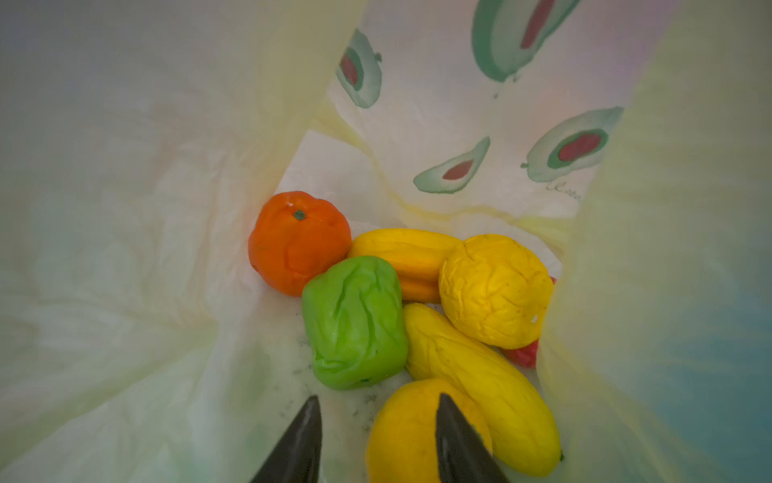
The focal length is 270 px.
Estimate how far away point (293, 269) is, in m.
0.18
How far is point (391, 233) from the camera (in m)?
0.22
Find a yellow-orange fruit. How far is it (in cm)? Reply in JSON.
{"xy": [401, 435], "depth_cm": 12.1}
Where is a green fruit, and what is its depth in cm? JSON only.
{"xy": [355, 322], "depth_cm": 15.3}
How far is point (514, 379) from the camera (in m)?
0.16
